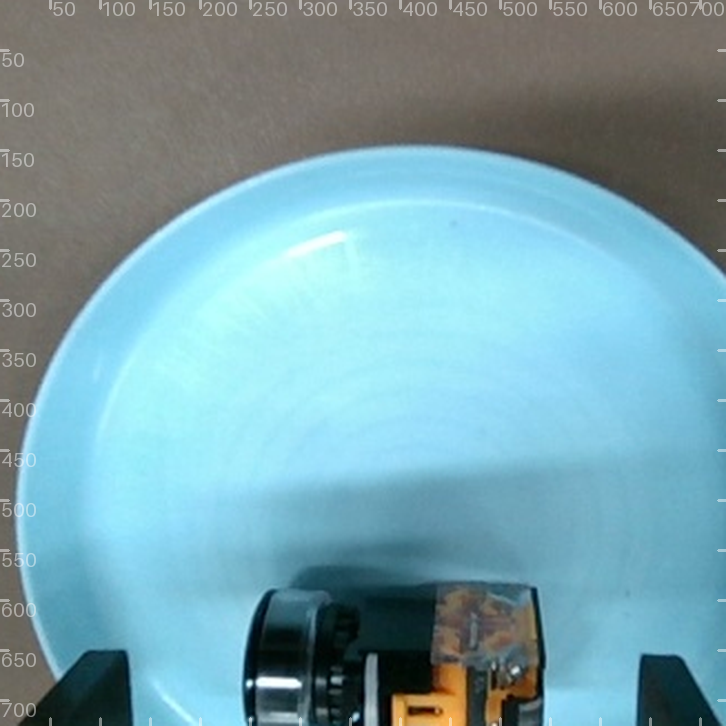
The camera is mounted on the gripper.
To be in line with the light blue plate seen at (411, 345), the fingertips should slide 4 millimetres right.
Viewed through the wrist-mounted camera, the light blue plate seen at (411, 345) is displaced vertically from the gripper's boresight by 66 millimetres up.
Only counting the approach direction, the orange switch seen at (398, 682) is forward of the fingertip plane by 20 millimetres.
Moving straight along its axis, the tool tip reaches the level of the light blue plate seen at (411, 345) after 38 millimetres.
